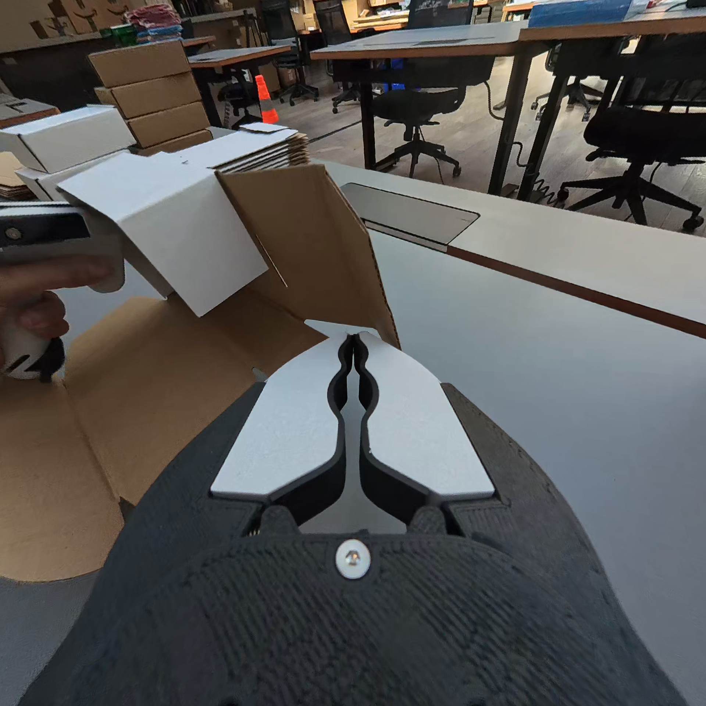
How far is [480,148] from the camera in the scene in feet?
8.418

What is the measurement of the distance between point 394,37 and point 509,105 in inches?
33.22

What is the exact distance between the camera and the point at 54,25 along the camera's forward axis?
12.983 ft

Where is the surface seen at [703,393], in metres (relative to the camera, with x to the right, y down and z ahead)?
(0.256, 0.029, 0.217)

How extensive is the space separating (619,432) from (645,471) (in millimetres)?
26

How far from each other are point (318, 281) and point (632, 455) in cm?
23.0

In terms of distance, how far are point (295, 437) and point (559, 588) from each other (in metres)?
0.059

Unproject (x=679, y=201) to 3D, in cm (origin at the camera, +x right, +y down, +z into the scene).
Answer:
(162.8, -75.4, 147.6)

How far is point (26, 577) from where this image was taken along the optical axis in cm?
12.7

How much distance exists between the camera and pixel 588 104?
2728mm

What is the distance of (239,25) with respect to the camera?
4.682m

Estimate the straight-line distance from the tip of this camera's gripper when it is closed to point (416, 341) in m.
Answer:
0.146

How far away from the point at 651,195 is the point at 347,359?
2190mm

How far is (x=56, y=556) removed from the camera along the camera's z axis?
13.8 cm

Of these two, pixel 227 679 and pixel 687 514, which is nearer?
pixel 227 679

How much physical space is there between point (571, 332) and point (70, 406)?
1.359ft

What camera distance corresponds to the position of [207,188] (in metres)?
0.135

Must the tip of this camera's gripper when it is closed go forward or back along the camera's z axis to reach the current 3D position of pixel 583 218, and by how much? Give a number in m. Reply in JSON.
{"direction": "forward", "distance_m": 0.240}

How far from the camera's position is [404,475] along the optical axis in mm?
67

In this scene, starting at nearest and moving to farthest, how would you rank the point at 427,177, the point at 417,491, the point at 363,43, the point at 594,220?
the point at 417,491
the point at 594,220
the point at 363,43
the point at 427,177

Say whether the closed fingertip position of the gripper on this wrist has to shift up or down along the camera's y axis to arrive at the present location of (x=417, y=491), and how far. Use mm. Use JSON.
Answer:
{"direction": "down", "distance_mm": 38}

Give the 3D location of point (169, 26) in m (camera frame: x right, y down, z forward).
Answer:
(-1.818, -3.230, 2.931)

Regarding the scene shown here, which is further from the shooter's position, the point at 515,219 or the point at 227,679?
the point at 515,219

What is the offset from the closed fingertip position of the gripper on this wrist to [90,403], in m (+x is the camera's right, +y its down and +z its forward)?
(-0.195, 0.045, 0.075)

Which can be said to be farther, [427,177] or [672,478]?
[427,177]

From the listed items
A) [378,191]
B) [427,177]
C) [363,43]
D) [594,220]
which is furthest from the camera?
[427,177]

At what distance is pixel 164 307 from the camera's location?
27.0cm
